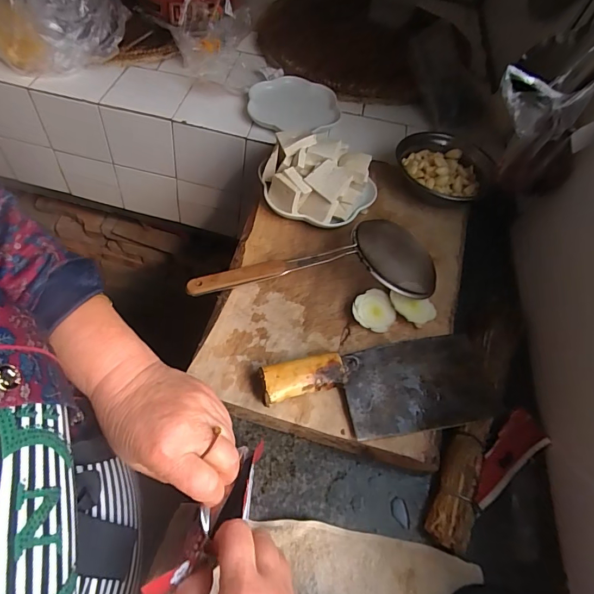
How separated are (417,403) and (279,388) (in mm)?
168

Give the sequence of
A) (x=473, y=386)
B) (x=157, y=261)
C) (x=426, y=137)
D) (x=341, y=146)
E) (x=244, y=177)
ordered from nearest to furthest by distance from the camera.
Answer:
(x=473, y=386) → (x=341, y=146) → (x=426, y=137) → (x=244, y=177) → (x=157, y=261)

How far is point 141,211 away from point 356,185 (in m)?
0.612

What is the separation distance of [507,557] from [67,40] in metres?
1.021

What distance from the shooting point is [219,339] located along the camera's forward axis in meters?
0.505

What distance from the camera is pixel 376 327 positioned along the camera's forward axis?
55.1 cm

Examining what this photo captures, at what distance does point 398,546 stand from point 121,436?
0.332m

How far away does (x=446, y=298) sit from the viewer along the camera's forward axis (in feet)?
1.979

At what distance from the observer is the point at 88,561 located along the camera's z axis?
26.5cm

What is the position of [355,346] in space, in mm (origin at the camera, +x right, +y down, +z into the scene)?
(72, 61, 537)

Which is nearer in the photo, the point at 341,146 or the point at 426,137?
the point at 341,146

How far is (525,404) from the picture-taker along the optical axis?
0.562 metres

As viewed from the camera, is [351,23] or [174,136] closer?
[174,136]

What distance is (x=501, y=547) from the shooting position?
48.4 centimetres

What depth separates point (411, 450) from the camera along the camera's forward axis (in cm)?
48.0

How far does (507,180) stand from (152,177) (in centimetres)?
69.5

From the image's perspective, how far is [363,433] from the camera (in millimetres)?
472

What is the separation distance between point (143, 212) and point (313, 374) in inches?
28.70

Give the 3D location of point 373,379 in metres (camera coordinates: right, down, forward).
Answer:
(0.088, 0.096, 0.506)

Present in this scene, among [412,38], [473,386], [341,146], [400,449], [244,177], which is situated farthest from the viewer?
[412,38]

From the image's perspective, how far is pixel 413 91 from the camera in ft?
2.945

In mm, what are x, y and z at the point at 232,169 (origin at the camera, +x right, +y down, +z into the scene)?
(-138, -272, 830)

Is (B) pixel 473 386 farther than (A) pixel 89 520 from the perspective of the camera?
Yes
